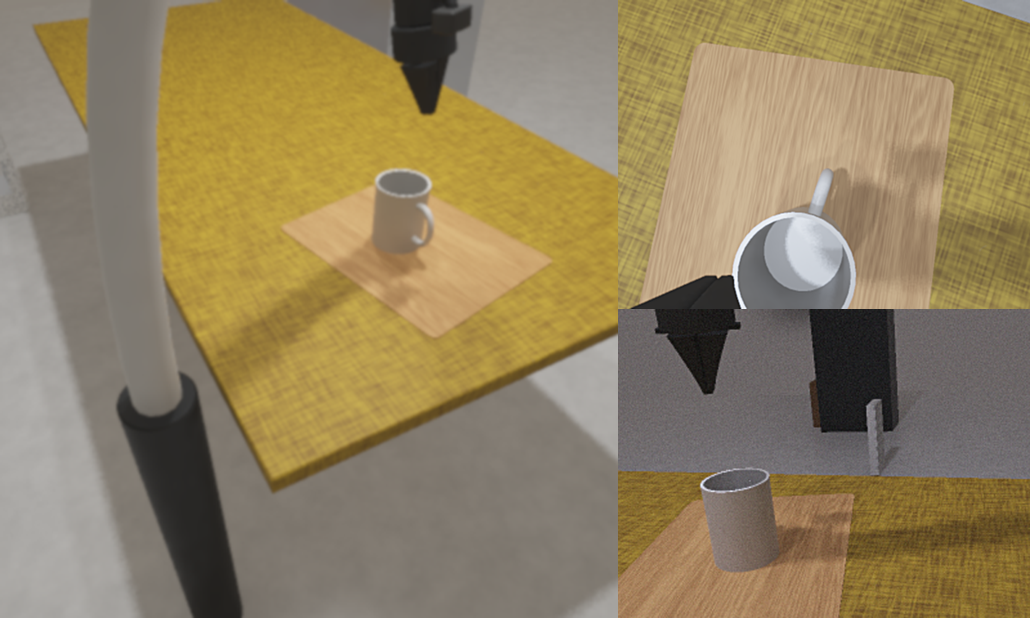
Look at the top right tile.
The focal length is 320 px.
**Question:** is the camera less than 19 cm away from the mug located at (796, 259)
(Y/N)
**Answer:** N

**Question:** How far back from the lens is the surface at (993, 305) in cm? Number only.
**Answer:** 30.5

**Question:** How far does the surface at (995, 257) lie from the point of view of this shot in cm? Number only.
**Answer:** 31.0

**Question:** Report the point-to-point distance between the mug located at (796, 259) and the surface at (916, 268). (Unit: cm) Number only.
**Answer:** 11.3

